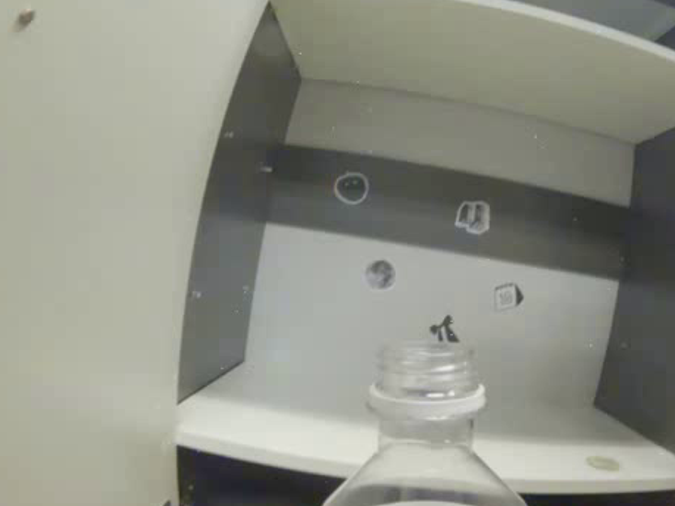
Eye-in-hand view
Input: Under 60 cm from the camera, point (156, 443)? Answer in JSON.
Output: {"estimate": true}
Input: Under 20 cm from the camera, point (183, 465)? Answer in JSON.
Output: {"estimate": false}
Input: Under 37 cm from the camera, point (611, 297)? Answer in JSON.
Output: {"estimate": false}
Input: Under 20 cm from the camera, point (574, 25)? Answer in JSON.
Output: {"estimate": false}
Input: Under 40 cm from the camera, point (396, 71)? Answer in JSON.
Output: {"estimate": false}
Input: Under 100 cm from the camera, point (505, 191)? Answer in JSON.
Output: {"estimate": true}
